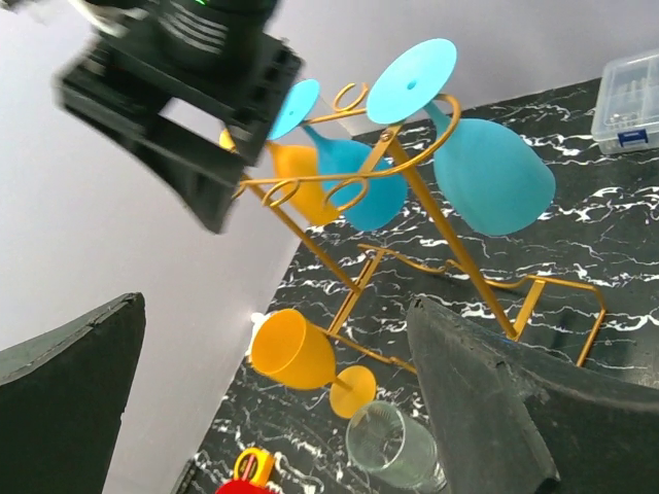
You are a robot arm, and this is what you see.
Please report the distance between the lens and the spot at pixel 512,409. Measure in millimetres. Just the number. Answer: 88
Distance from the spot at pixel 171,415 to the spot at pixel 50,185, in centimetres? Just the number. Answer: 40.4
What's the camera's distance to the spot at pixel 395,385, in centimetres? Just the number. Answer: 59.1
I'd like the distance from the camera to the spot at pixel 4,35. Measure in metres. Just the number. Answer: 0.544
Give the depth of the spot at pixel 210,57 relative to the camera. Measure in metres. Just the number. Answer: 0.210
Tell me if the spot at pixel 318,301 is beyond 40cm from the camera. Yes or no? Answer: yes
